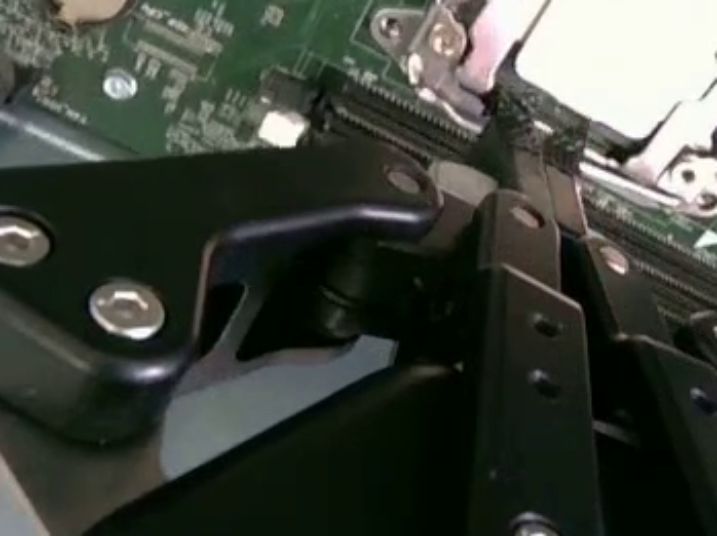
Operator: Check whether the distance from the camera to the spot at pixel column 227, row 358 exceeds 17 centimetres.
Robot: no
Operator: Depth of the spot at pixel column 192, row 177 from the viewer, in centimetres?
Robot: 9.5 centimetres
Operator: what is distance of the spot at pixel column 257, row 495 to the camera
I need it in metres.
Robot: 0.068 metres
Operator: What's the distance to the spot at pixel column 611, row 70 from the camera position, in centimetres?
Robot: 18.1 centimetres
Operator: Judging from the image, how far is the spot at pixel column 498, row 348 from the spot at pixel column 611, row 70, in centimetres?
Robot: 11.9 centimetres
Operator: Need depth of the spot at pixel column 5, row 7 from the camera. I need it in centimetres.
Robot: 20.1 centimetres
